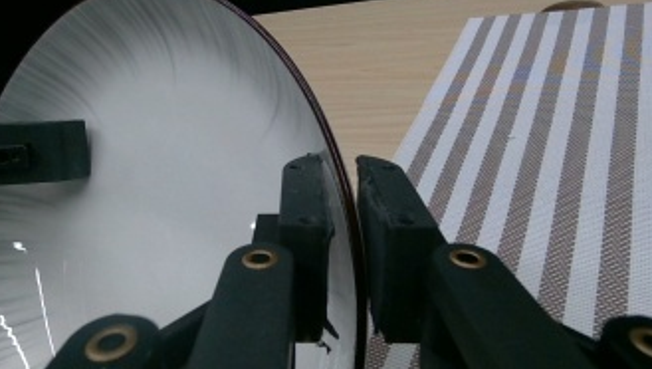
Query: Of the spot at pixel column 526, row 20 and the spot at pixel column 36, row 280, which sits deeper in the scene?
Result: Farther: the spot at pixel column 526, row 20
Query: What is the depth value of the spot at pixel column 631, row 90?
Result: It's roughly 29.3 cm from the lens.
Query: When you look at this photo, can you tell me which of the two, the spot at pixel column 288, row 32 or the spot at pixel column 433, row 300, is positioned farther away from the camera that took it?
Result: It's the spot at pixel column 288, row 32.
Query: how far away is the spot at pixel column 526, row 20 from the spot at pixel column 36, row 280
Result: My estimate is 42.2 cm.
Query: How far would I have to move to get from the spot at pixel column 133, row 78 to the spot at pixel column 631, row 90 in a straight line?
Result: ~30.8 cm
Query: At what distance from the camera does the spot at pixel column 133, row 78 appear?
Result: That's 15.6 cm.
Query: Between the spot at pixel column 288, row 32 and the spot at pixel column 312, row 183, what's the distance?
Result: Roughly 50.3 cm in a straight line.
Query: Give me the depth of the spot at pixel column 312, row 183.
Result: I'd estimate 8.8 cm.
